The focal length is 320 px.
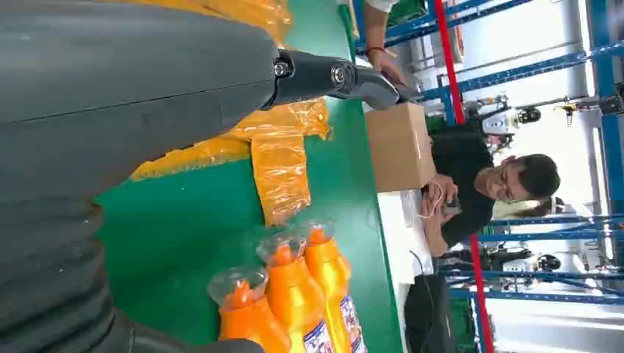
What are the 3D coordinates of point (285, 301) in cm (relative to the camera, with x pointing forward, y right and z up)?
(36.6, -3.8, -14.4)

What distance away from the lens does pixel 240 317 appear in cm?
31.0

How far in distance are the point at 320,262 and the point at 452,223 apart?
1.045m

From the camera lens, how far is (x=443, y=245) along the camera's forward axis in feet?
4.261

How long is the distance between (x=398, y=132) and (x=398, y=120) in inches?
1.07

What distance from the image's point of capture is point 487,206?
1311 mm

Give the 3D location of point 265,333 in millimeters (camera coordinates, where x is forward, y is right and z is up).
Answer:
(316, -53, -156)

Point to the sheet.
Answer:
(279, 169)

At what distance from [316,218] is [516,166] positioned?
40.18 inches

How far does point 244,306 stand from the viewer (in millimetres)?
313

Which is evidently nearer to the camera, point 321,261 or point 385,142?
point 321,261

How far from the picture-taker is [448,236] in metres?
1.319

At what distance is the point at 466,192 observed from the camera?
1345 mm

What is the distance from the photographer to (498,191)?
1239mm

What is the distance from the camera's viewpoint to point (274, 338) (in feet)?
1.049

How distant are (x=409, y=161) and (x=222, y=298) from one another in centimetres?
58.5
